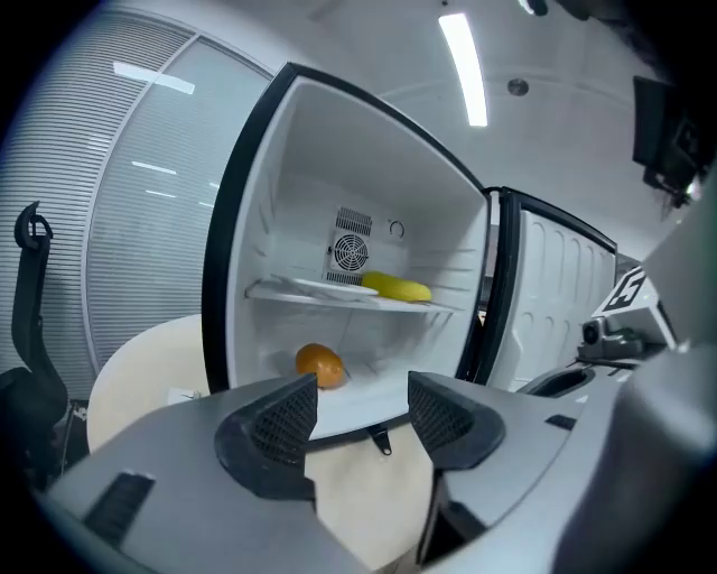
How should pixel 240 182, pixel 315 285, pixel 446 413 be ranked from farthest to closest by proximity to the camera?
pixel 315 285, pixel 240 182, pixel 446 413

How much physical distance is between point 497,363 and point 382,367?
244mm

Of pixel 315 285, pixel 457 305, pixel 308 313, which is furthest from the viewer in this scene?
pixel 308 313

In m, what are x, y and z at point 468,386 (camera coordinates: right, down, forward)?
(0.049, 0.044, 0.062)

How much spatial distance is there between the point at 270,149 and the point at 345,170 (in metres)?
0.176

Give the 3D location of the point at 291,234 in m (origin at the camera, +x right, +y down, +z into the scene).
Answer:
(-0.134, -0.104, 0.307)

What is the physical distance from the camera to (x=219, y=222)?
103mm

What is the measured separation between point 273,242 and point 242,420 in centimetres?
30.6

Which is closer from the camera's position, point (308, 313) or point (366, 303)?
point (366, 303)

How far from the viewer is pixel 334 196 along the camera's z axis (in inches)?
13.09

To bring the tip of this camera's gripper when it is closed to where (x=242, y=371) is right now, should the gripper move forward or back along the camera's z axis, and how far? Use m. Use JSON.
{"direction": "forward", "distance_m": 0.032}

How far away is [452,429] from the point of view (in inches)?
2.06

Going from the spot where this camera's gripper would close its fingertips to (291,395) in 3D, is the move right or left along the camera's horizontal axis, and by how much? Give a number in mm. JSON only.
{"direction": "left", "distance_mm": 41}

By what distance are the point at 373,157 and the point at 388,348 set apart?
43.7 cm

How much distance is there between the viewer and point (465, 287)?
0.304 metres

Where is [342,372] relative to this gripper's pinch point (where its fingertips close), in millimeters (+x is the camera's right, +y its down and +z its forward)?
(-40, 92, 163)

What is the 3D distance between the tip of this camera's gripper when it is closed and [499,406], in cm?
8.0

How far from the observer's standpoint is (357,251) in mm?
377

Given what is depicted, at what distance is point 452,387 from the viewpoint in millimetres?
65

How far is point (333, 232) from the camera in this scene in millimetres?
349

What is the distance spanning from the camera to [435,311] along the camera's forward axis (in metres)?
0.298

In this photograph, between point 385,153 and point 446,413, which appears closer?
point 446,413

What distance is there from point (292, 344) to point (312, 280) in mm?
145

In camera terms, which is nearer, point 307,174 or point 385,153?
point 385,153

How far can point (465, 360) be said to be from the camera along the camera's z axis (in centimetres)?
29.5

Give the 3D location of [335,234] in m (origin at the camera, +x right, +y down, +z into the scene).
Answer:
(-0.054, -0.115, 0.351)
